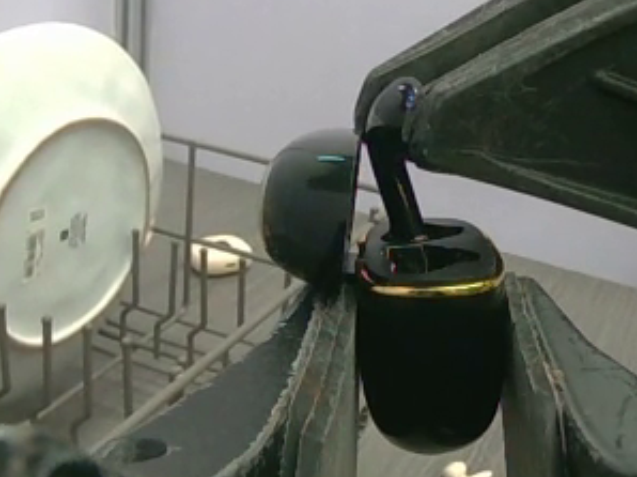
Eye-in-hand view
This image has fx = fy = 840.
Along the camera's viewing axis, point (112, 403) is 22.4 inches out.
The camera is separated from point (479, 193) by 34.2 inches.
Between point (152, 366) and point (118, 20), the nearer to the camera turns out to be point (152, 366).
The camera sees point (623, 122) at a depth of 5.8 inches.
The distance from the camera to point (606, 45) is 5.5 inches.
The direct distance between point (152, 366) and point (606, 45) works out to 20.0 inches.
Point (443, 364) appears at a camera distance of 4.9 inches.
